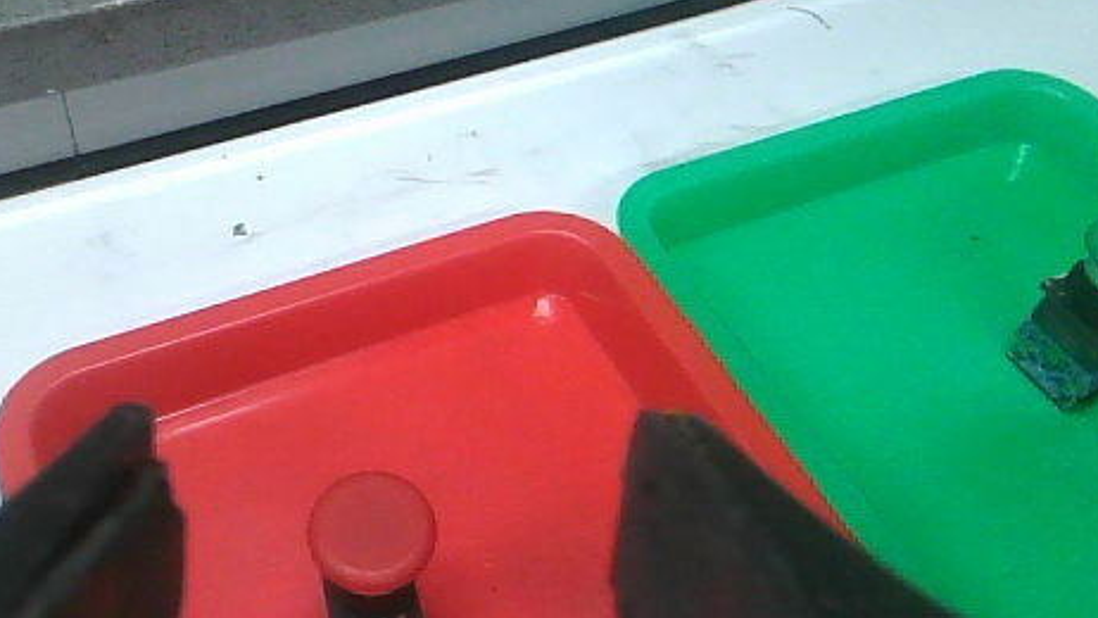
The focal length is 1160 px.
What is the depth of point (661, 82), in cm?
62.0
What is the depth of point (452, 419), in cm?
46.2
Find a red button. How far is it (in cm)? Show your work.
Location: (374, 519)
Edge pixels: (310, 533), (436, 533)
Apparent size = 436 - 310 = 126 px
Actual size ≈ 3.7 cm
Distance = focal length · actual size / apparent size = 1160 · 3.7 / 126 = 34.1 cm
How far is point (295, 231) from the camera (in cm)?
53.5
